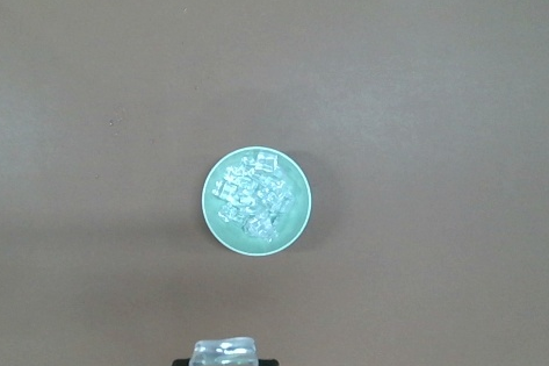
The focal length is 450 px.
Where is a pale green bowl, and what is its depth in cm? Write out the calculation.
Location: (209, 220)
Opposite edges: (256, 146), (256, 256)
Size in the image = 256 - 146 = 110 px
Physical size ≈ 13.6 cm
Distance from the camera = focal length * physical size / size in the image = 450 * 13.6 / 110 = 55.6 cm
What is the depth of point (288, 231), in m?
0.57
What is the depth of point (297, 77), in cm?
57.5
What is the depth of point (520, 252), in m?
0.58
